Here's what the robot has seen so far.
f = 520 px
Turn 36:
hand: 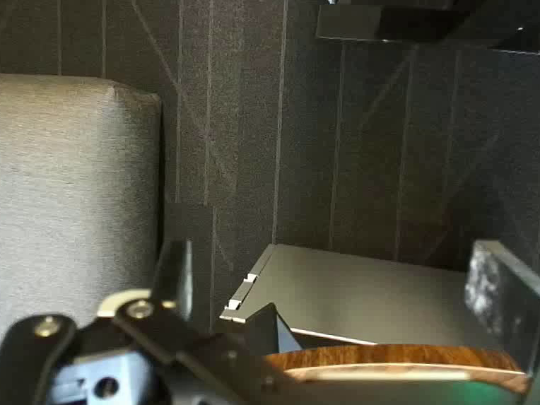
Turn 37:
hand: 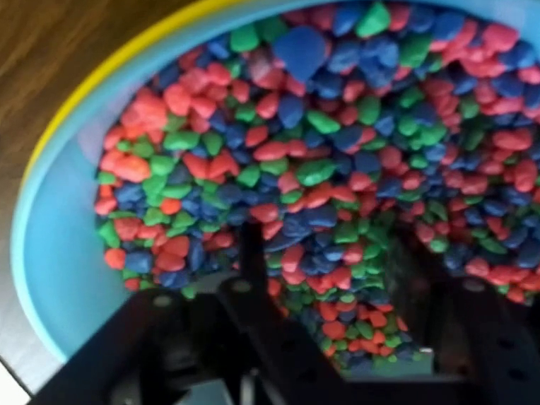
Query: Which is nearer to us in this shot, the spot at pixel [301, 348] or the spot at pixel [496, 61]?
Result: spot at pixel [301, 348]
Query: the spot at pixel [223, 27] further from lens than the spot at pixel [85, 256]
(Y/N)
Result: N.
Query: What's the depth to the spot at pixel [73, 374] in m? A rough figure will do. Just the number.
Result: 0.1
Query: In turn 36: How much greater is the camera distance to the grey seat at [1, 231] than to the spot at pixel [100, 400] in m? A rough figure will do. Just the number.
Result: 1.0
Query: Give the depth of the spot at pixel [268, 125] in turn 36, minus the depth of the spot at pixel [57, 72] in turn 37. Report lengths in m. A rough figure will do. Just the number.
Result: 1.3
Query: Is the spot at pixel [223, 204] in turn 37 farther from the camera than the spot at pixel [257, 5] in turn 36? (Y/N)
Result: N.
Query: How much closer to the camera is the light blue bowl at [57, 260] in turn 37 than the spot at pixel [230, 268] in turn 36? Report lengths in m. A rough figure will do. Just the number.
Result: 1.4
